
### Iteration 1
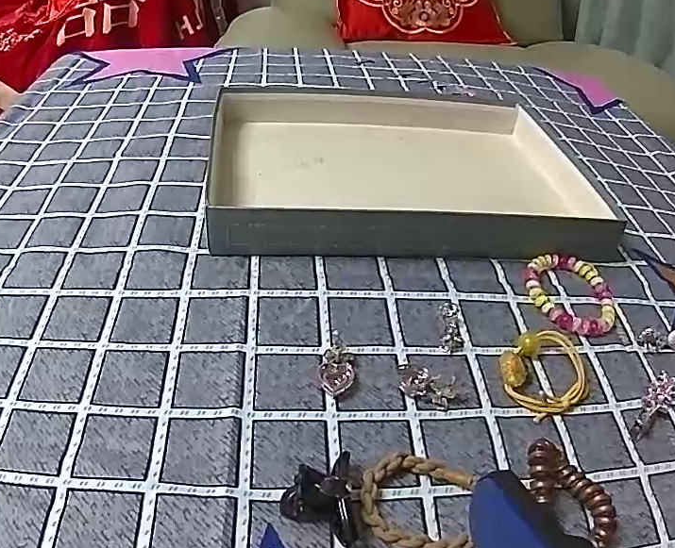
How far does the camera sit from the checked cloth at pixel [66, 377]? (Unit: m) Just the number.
0.265
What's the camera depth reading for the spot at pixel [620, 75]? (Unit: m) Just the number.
1.059
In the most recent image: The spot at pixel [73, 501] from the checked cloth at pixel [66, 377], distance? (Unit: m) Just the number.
0.074

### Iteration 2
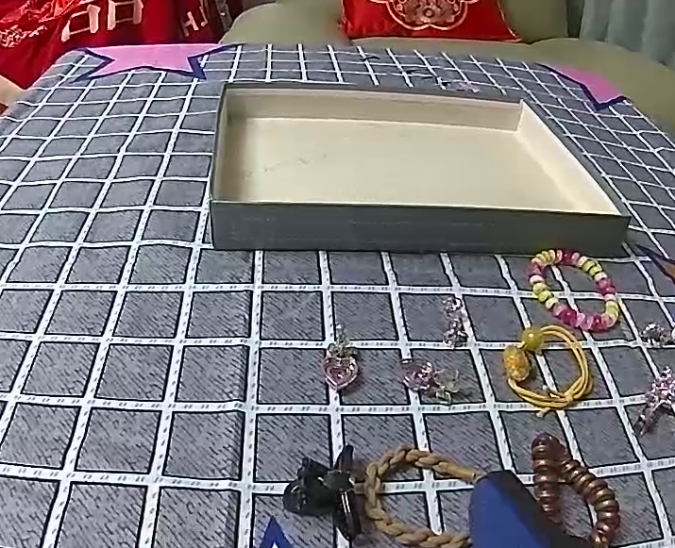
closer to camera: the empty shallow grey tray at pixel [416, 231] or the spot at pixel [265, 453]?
spot at pixel [265, 453]
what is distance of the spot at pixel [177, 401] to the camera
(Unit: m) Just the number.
0.262
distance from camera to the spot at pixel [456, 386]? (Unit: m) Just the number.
0.284

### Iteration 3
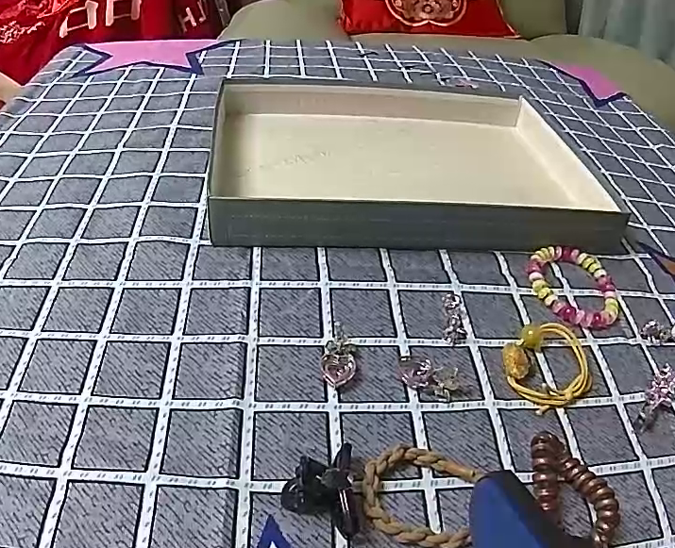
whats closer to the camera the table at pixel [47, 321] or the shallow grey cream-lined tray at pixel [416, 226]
table

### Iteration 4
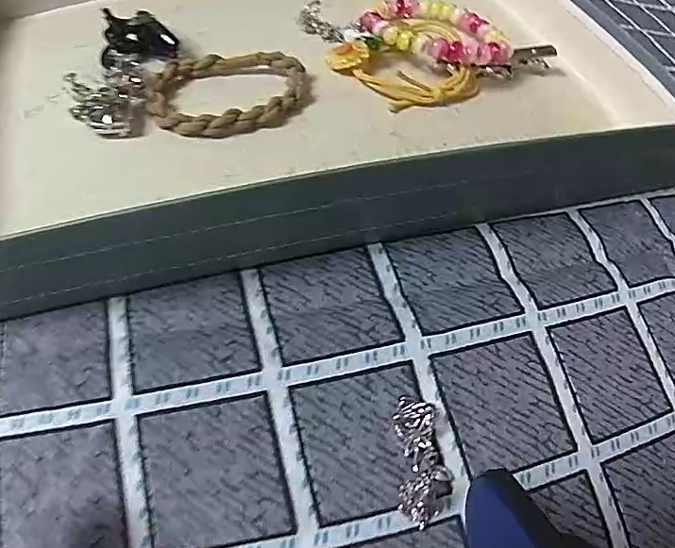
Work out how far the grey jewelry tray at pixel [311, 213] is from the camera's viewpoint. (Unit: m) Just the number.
0.158
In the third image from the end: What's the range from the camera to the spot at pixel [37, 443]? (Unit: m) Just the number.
0.231
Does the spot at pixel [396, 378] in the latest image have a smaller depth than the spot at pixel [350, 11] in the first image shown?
yes
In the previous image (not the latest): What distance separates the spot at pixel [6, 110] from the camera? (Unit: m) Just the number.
0.506
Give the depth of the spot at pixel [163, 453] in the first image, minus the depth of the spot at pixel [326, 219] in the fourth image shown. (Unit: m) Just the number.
0.077
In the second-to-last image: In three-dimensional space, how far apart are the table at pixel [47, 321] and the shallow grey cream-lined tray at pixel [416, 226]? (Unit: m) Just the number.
0.224
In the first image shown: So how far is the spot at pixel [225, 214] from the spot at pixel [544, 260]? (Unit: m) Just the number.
0.211
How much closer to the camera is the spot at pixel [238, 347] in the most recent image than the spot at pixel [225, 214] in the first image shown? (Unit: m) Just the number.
0.184
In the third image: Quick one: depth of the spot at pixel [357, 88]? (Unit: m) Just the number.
0.514
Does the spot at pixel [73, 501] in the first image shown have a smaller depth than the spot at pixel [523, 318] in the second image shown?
yes
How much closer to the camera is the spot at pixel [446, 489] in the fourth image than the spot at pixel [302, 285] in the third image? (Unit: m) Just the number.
0.197
